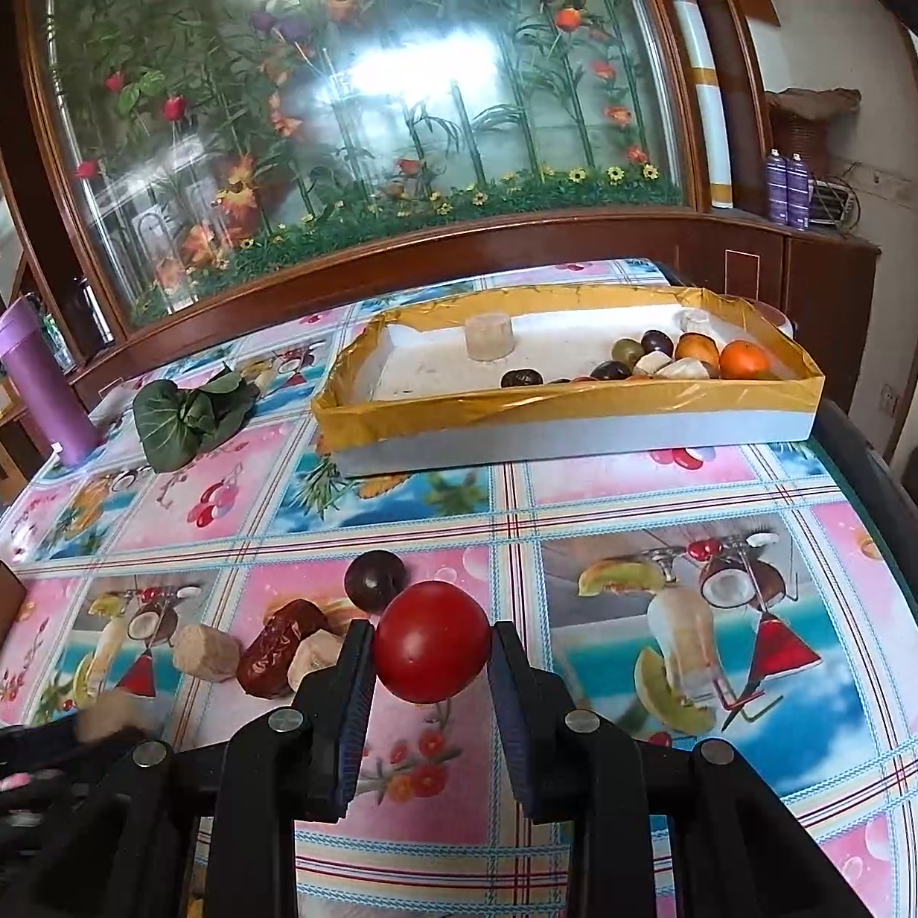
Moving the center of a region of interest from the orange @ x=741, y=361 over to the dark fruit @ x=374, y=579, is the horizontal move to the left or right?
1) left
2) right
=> 1
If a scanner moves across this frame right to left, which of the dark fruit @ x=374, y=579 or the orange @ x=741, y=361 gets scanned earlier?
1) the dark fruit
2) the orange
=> 2
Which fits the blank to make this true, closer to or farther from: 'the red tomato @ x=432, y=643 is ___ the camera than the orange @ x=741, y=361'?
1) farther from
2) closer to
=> 2
